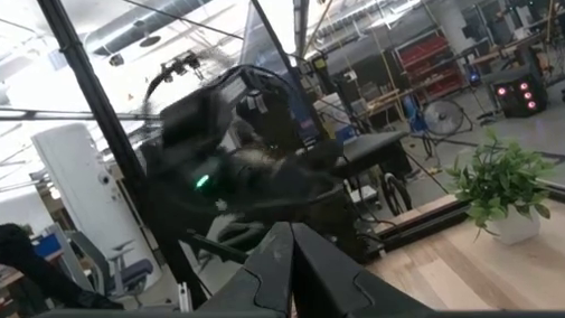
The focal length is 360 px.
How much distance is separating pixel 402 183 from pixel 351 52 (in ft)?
9.580

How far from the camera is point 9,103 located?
3.522m

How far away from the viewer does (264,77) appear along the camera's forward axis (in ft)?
1.973

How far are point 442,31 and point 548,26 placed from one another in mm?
961

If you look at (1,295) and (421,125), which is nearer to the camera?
(1,295)

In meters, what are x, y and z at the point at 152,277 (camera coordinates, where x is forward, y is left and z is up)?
(3.401, 1.259, -1.144)

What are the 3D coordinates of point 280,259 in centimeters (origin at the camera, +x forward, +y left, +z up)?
(8.0, 0.1, -2.2)

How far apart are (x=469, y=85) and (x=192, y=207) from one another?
177.81 inches

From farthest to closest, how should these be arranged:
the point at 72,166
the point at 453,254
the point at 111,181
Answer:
the point at 111,181 → the point at 72,166 → the point at 453,254

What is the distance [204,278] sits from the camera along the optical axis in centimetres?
83.8

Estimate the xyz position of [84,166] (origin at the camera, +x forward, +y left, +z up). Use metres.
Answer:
(3.549, 2.013, -0.072)

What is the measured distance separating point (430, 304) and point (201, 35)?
4.160 metres

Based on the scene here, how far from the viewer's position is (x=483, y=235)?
0.659 m

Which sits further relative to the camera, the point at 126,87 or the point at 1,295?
the point at 126,87

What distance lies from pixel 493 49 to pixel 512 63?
24.1 centimetres

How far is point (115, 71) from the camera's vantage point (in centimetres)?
394.5

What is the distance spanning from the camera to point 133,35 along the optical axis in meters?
3.424

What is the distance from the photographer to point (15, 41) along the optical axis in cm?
312.0

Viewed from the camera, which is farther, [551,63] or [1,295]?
[551,63]

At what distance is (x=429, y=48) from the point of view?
165.81 inches

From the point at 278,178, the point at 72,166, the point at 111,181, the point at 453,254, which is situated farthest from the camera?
the point at 111,181

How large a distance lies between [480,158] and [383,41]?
154.34 inches

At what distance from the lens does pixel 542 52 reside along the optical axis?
3.970m
